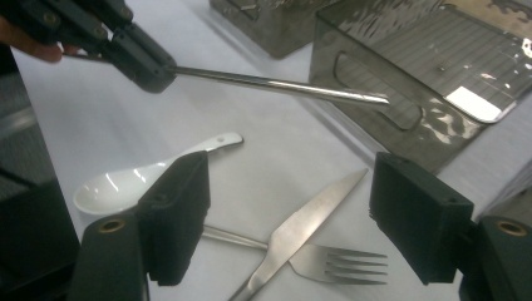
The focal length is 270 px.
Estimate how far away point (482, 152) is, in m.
0.239
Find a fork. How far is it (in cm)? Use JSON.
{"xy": [324, 264], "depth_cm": 18.7}
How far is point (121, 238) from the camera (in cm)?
6.1
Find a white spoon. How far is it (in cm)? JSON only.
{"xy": [112, 192], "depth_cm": 20.3}
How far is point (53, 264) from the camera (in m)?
0.254
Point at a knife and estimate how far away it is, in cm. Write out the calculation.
Pixel: (289, 237)
Opposite edges: (285, 221), (306, 241)
Apparent size = sqrt((306 - 285)^2 + (241 - 221)^2) = 29 px
Physical size: about 2.0 cm
Depth = focal length * physical size / apparent size = 270 * 2.0 / 29 = 18.6 cm
